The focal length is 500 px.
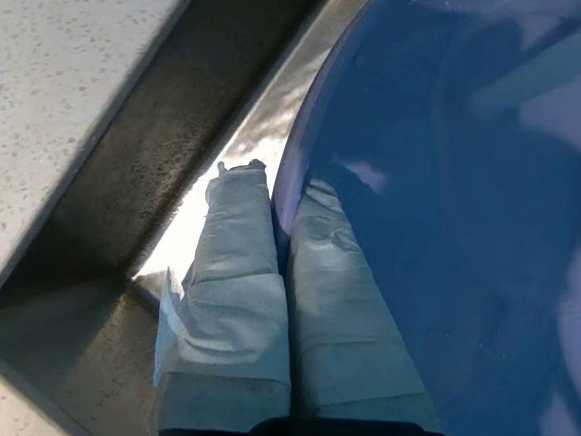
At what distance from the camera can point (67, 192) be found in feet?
0.912

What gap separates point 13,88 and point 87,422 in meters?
0.209

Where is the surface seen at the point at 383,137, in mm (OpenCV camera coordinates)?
(29, -25, 160)

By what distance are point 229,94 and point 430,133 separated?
0.916 ft

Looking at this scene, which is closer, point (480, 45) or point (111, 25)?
point (480, 45)

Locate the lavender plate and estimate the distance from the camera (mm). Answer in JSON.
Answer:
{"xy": [500, 238], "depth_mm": 198}

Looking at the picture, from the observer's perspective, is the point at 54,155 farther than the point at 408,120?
Yes

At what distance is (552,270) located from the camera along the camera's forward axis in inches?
8.44

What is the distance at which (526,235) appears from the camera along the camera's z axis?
0.672 feet

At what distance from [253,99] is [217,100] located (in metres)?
0.078

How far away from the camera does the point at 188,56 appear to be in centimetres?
30.8

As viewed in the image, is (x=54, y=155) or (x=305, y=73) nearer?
(x=54, y=155)

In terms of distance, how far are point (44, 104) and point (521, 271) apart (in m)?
0.253

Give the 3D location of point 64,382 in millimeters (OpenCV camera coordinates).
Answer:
(-150, 109, 313)

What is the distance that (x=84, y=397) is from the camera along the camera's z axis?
1.035 feet

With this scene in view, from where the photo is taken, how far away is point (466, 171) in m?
0.184

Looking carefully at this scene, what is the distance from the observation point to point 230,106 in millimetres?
448

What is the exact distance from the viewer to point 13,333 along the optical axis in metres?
0.313
